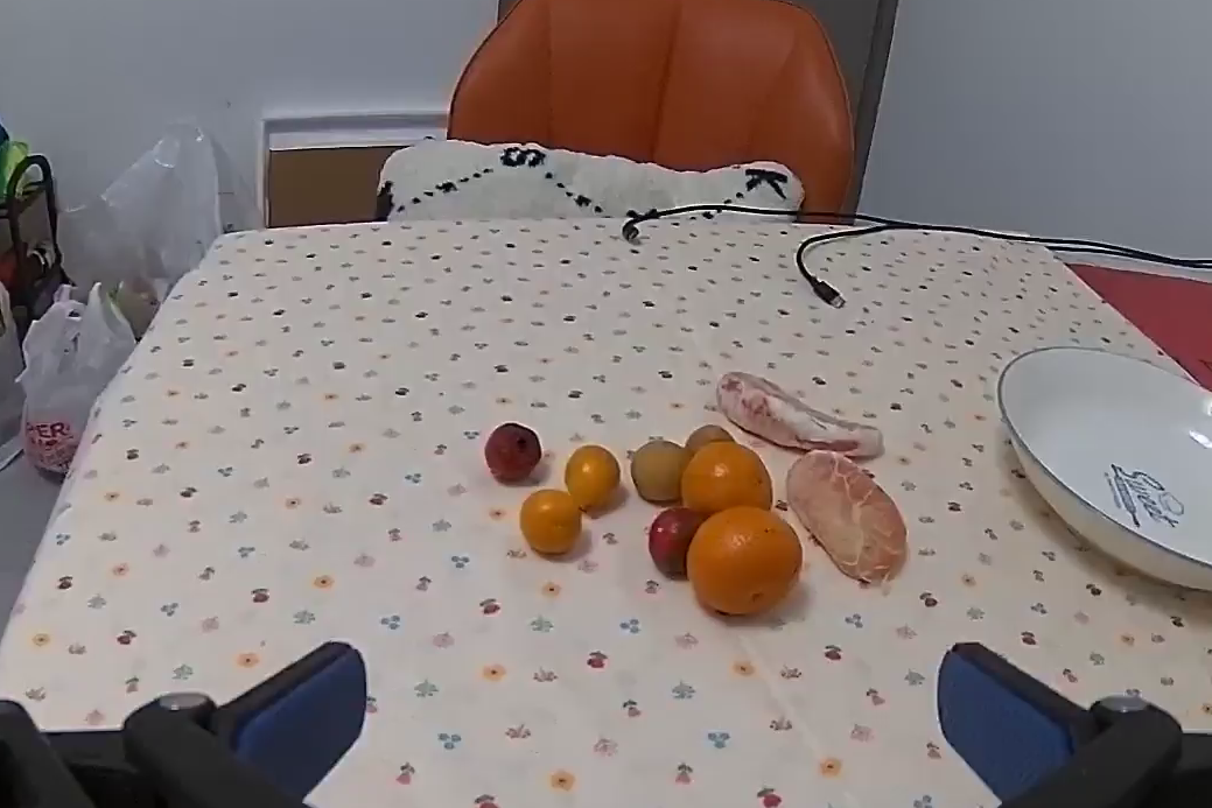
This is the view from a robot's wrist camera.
Which direction, left or right, would you tug the white plate at pixel (1168, 478) to get it farther from the middle of the image?
Options: right | left
right
If the two vertical halves of the frame changed places, would the peeled pomelo segment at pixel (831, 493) be found to the left of the centre line?
Options: yes | no
yes
